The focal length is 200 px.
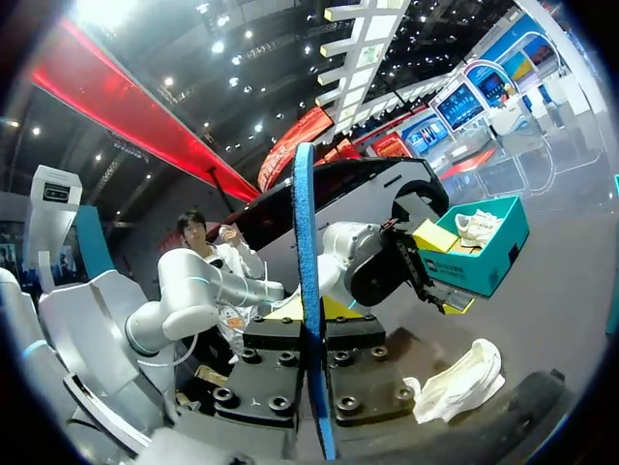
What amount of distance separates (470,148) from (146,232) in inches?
422.50

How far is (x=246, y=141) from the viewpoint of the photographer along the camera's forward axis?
6387 mm

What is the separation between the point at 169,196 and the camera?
5716 millimetres

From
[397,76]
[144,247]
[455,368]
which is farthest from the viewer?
[397,76]

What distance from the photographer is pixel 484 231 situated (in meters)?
0.51

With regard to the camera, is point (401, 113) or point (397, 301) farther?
point (401, 113)

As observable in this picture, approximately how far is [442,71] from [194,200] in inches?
435.14

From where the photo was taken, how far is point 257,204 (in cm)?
279.6

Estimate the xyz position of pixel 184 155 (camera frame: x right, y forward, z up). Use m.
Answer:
(-3.793, 4.902, 1.974)

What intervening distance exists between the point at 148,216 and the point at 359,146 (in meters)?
7.92

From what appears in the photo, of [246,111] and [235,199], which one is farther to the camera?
[235,199]

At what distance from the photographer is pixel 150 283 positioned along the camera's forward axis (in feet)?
14.42

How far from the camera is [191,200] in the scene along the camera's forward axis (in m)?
5.91

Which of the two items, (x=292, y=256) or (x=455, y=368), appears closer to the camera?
(x=455, y=368)

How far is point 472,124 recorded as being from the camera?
4648mm

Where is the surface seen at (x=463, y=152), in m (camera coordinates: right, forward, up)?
(4.663, 4.865, 2.193)

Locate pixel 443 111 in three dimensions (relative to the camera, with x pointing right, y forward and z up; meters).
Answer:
(4.936, 5.833, 4.236)

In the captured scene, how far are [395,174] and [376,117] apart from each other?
223.66 inches

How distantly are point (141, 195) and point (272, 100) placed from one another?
5327 mm

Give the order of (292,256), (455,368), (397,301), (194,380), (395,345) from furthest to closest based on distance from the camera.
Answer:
(292,256) > (194,380) > (397,301) > (395,345) > (455,368)

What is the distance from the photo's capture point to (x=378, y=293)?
258mm

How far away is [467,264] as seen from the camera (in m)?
0.41

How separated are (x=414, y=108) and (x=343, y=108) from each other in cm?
307.3
